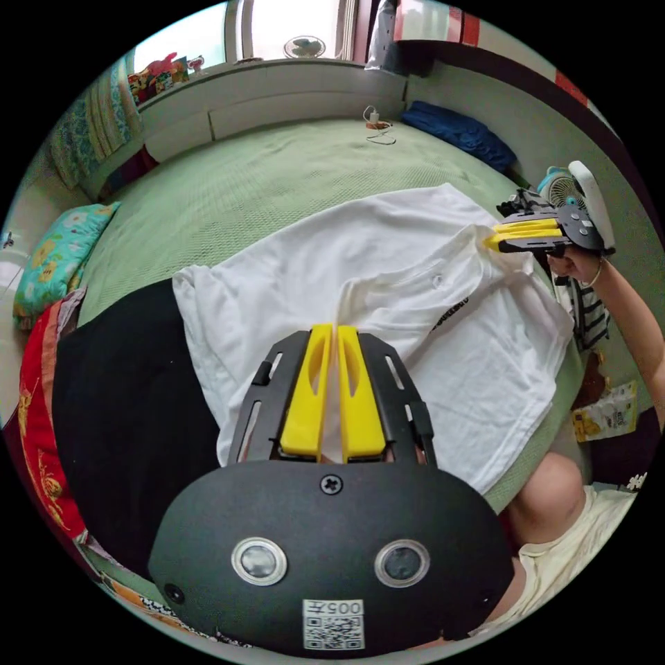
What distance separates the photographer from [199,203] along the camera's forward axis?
0.357 meters

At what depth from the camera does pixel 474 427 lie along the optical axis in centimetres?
21.2

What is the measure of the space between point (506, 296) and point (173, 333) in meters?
0.532

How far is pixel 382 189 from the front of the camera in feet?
1.173

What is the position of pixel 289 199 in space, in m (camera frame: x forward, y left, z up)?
(0.334, 0.095, 0.282)

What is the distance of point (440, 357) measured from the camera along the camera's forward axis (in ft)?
0.797

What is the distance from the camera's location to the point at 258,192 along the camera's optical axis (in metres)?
0.354

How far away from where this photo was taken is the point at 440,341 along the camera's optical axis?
0.249 metres

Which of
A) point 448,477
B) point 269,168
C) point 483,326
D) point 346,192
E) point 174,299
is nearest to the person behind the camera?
point 448,477

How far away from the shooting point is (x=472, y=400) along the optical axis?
22.7cm

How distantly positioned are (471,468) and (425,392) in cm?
13.2

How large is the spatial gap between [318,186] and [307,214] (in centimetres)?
13.0

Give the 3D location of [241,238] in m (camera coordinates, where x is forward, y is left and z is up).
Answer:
(0.287, 0.163, 0.169)

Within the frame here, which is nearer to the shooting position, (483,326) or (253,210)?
(483,326)

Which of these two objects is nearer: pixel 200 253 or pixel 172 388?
pixel 172 388

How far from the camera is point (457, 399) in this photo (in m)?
0.227

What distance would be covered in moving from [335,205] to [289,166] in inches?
11.72

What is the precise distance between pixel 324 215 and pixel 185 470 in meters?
0.413

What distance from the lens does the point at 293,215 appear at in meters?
0.313

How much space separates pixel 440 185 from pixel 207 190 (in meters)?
0.646

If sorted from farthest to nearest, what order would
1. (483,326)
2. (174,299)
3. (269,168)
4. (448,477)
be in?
(269,168) → (483,326) → (174,299) → (448,477)

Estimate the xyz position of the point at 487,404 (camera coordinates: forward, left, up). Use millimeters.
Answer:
(224, -221, -99)

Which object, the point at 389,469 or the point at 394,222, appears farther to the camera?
the point at 394,222
